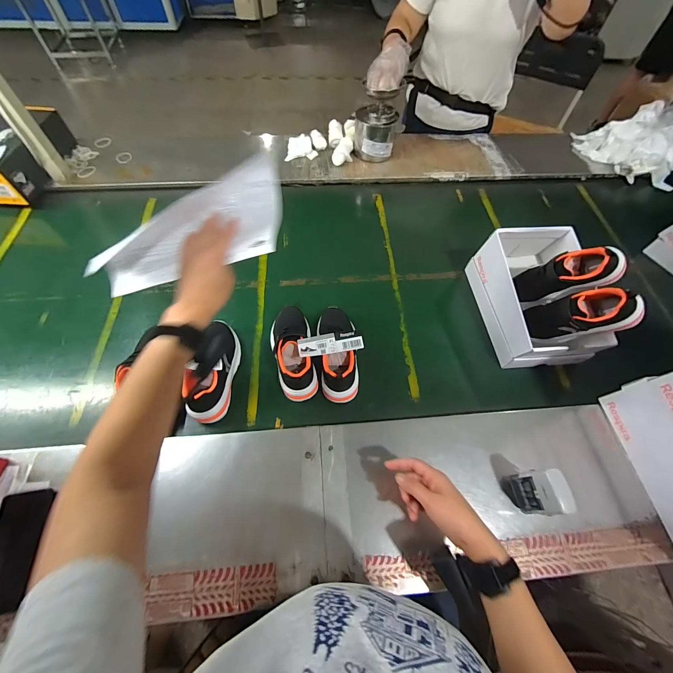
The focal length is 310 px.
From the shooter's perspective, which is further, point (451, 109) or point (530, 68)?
point (530, 68)

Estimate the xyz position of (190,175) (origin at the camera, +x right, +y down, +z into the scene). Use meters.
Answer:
(-0.461, -0.509, 0.973)

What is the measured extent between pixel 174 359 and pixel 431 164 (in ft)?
3.266

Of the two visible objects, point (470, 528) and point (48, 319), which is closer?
point (470, 528)

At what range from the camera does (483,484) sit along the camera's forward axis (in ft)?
1.850

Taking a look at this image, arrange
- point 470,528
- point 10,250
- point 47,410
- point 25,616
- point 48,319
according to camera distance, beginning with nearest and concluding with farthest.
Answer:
point 25,616
point 470,528
point 47,410
point 48,319
point 10,250

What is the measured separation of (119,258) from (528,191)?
116.4 cm

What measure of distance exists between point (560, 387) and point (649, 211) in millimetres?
882

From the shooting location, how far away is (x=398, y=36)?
904 mm

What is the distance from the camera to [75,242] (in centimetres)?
91.3

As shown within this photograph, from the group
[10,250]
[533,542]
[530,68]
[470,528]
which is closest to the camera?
[470,528]

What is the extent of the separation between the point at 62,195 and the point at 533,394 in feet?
4.361

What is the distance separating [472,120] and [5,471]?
4.944 ft

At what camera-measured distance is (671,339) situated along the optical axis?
2.598 ft

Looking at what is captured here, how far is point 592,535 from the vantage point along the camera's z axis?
20.69 inches

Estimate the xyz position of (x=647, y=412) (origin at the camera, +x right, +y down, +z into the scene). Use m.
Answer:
(0.558, 0.137, 0.553)

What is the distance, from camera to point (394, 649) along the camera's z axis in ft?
0.799

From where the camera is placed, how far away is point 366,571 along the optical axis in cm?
48.7

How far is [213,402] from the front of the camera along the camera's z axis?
23.46 inches

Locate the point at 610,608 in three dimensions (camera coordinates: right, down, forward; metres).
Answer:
(0.900, 0.893, 1.012)

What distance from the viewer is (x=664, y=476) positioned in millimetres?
540

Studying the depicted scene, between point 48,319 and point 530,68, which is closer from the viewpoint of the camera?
point 48,319

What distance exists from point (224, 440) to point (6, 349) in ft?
1.766
